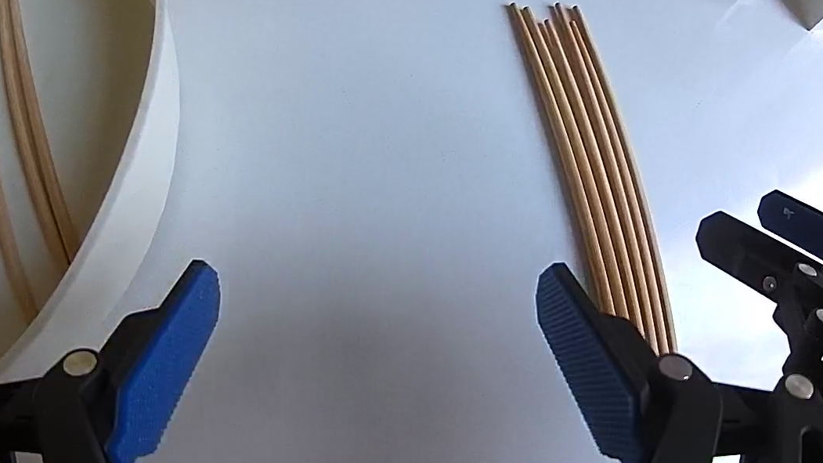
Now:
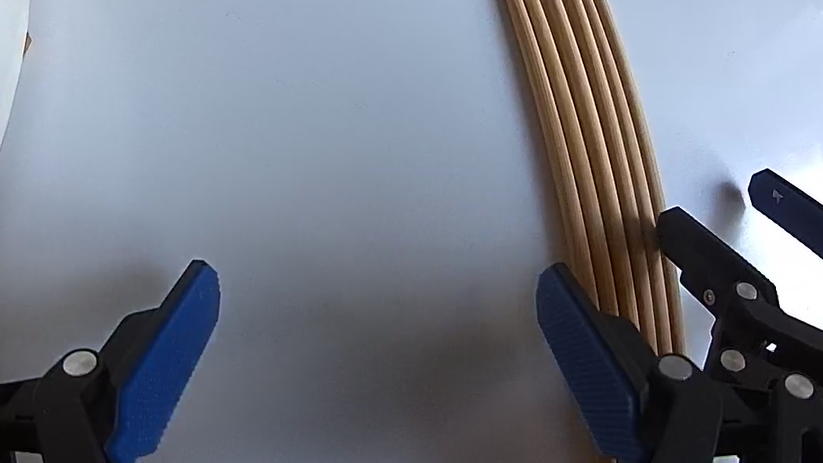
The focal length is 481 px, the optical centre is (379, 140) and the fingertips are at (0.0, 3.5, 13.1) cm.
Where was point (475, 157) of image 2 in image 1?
[509, 208]
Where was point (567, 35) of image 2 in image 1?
[579, 106]
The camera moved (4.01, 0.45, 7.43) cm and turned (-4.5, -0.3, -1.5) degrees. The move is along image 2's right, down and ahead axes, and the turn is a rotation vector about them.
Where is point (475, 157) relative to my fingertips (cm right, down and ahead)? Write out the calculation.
Same point in image 1: (509, 208)
Lens distortion: too large to triangulate
Estimated depth ~ 15.9 cm
Right of the camera = (x - centre x) * depth / focal length = (475 - 379) * 15.9 / 481 = 3.2 cm
Down from the camera = (y - centre y) * depth / focal length = (157 - 140) * 15.9 / 481 = 0.6 cm
Offset = (right, down, depth) - fingertips = (3.2, 0.6, 15.9) - (0.0, 3.5, 13.1) = (3.2, -2.9, 2.8) cm
Between the fingers? no
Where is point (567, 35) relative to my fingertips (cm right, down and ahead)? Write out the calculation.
Same point in image 1: (579, 106)
Lens distortion: too large to triangulate
Estimated depth ~ 17.4 cm
Right of the camera ~ 7.3 cm
Down from the camera ~ -4.1 cm
Offset = (right, down, depth) - fingertips = (7.3, -4.1, 17.4) - (0.0, 3.5, 13.1) = (7.3, -7.6, 4.3) cm
Between the fingers? no
